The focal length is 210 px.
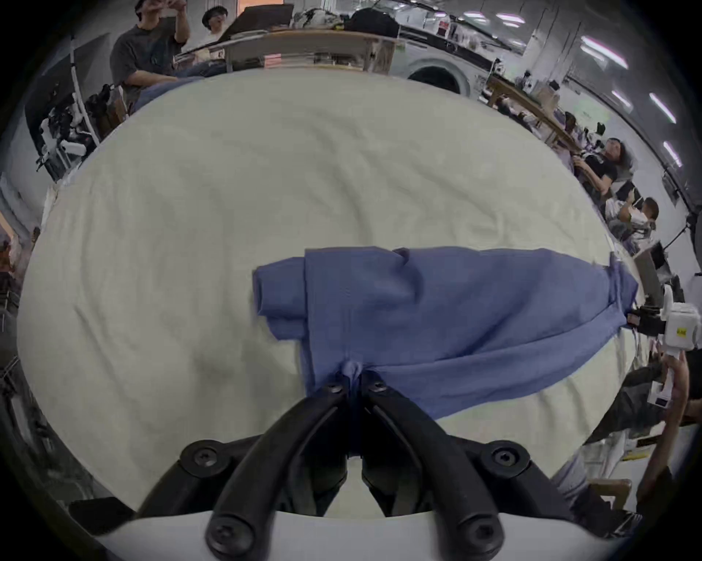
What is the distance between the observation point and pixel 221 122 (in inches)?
7.77

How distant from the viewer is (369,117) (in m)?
0.24

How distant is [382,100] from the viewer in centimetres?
29.6

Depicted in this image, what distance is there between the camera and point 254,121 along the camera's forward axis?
20.2cm

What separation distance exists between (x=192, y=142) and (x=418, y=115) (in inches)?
14.05

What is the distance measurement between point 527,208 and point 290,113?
35.5 centimetres

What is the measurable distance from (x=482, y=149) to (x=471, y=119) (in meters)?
0.23

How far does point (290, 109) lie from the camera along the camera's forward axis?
0.741 ft

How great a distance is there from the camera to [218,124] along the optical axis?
19.5 cm

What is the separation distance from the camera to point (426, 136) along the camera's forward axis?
237 mm

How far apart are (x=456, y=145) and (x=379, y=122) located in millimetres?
122

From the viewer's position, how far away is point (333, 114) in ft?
0.75

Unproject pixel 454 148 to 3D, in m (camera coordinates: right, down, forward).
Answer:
(0.148, -0.191, 0.237)

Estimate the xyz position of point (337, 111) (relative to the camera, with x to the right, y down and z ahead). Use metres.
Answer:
(-0.020, -0.246, 0.235)

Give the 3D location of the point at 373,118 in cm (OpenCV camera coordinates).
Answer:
(3.2, -23.4, 23.8)

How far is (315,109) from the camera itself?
0.757ft
